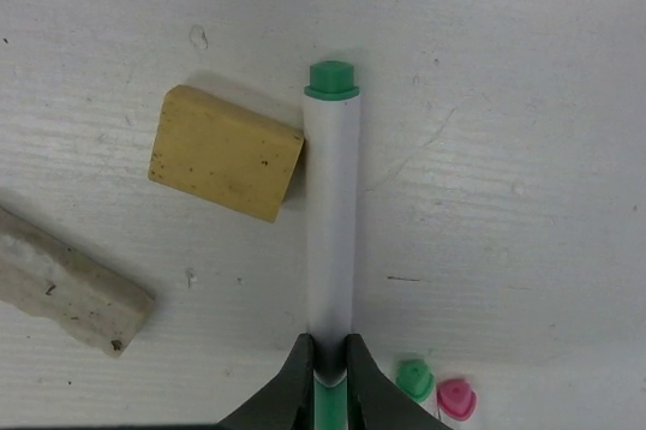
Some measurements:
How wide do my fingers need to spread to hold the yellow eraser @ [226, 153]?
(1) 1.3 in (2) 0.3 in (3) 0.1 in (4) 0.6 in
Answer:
(1) 1.3 in
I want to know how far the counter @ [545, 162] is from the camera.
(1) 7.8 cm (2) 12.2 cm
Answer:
(2) 12.2 cm
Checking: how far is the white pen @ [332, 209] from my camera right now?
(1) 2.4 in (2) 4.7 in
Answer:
(2) 4.7 in
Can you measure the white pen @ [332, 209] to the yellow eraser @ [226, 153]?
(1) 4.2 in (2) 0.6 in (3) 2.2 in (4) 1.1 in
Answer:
(4) 1.1 in
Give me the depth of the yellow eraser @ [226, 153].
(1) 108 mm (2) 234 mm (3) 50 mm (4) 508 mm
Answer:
(1) 108 mm
